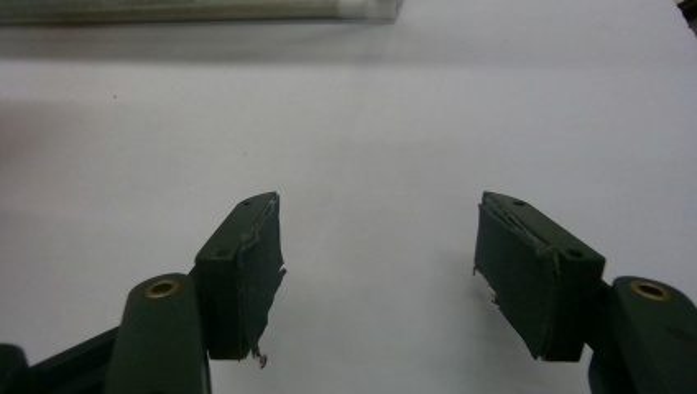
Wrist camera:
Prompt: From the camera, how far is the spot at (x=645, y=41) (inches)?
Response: 6 inches

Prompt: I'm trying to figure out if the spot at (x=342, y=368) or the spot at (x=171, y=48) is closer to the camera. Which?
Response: the spot at (x=342, y=368)

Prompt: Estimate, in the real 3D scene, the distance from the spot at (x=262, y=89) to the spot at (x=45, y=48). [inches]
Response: 8 inches

